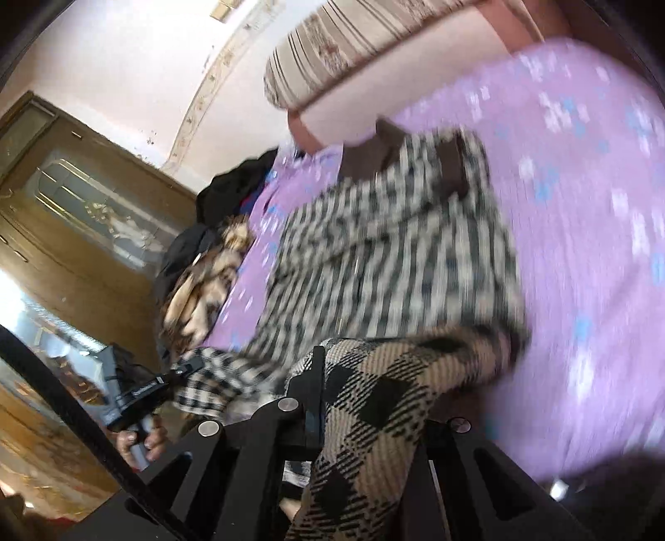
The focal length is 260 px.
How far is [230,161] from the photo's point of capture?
1187 millimetres

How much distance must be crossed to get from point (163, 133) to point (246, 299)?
1246mm

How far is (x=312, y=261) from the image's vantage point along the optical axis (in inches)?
15.49

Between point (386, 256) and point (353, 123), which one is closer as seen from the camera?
point (386, 256)

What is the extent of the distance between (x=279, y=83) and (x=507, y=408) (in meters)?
0.854

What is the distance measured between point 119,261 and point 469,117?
4.847 feet

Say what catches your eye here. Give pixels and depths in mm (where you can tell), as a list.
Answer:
- bedsheet [582,217]
- bolster [333,46]
- shirt [387,258]: 287 mm
- tan cloth [195,300]: 643 mm
- wooden wardrobe [75,217]

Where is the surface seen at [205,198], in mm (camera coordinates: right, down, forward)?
(-520, -369, 948)

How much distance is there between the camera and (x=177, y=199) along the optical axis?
1257 mm

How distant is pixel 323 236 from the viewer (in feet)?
1.305

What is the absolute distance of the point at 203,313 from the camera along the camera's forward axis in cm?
64.4

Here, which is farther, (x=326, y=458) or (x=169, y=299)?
(x=169, y=299)

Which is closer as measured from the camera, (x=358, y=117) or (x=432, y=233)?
(x=432, y=233)

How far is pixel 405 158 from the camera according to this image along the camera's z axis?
0.356 m

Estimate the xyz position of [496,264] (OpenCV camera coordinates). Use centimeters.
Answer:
(14.1, -1.8, 18.3)

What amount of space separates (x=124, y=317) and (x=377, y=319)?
4.188 ft

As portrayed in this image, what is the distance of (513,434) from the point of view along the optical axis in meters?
0.117

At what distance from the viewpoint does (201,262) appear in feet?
2.149
